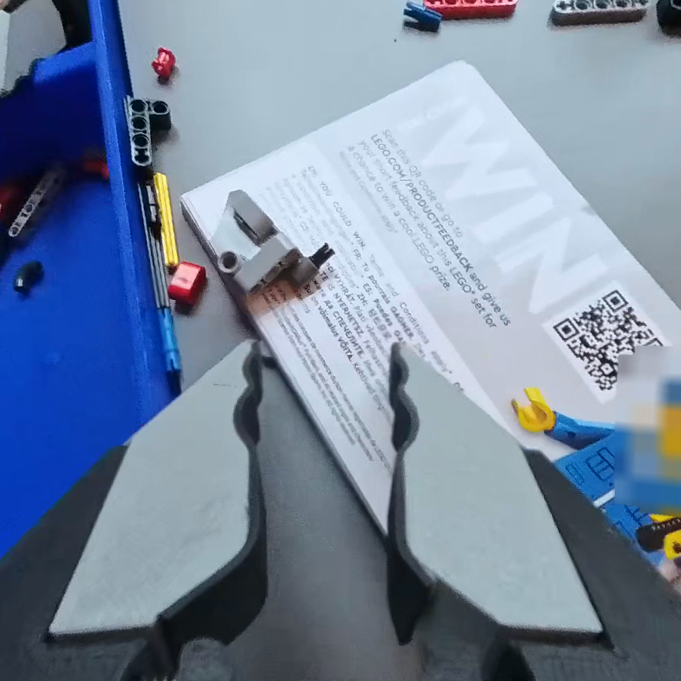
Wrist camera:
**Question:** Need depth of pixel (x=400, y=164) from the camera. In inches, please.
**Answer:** approximately 8in

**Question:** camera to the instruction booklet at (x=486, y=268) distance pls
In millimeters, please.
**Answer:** approximately 182mm

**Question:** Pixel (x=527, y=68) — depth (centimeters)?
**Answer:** approximately 21cm

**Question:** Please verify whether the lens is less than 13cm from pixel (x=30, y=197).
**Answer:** nope

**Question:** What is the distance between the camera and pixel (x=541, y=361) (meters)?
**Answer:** approximately 0.17m

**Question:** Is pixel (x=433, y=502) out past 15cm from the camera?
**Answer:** nope

